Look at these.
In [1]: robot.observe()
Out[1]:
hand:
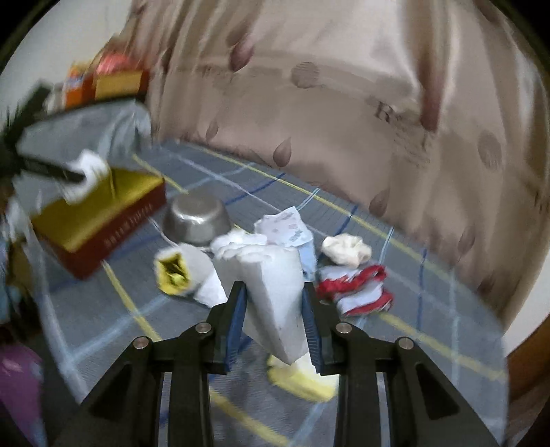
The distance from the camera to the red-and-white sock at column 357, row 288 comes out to 26.6 cm.
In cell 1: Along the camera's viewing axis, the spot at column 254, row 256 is 10.6 cm out.
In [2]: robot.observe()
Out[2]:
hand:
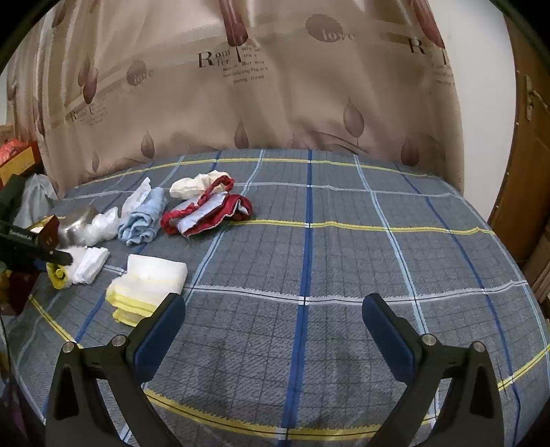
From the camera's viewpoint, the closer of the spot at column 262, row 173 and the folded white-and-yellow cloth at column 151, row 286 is the folded white-and-yellow cloth at column 151, row 286.
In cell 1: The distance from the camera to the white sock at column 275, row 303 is 10.2 cm.
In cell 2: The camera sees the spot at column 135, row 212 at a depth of 23.5 cm.
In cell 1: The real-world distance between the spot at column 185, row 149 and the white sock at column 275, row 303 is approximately 67.5 cm.
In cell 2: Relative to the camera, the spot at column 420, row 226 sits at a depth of 23.7 cm.
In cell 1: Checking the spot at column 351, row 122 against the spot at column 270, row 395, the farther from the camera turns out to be the spot at column 351, row 122.
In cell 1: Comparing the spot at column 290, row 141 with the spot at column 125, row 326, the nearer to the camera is the spot at column 125, row 326.
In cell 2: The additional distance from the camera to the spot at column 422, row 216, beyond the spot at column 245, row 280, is 6.4 cm.
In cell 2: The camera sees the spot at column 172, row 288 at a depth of 16.2 cm.
